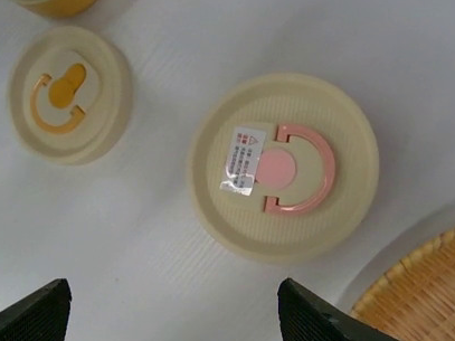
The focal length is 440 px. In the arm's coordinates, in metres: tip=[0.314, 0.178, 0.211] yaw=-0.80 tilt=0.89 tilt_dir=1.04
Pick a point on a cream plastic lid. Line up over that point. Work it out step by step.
Cream plastic lid: pixel (283, 163)
Where the gripper would land: (240, 254)
Offset right in the image: about 0.025 m
Offset up in the image: about 0.055 m
Image right, in the arm's axes = (cos(yaw), sin(yaw)) = (cos(-0.80), sin(-0.80)) = (0.697, -0.717)
Image up, in the arm's axes = (-sin(yaw), cos(yaw)) = (0.717, 0.697)
Move = offset right * image right + offset up * image up = 0.025 * (0.697, -0.717) + 0.055 * (0.717, 0.697) = (0.057, 0.020) m
Target = tip + move = (0.314, 0.178) + (0.057, 0.020) = (0.371, 0.198) m
Distance to move = sqrt(0.057^2 + 0.020^2) = 0.060 m
Lined up to begin with (within 0.02 m)? 0.060 >= 0.02, so no
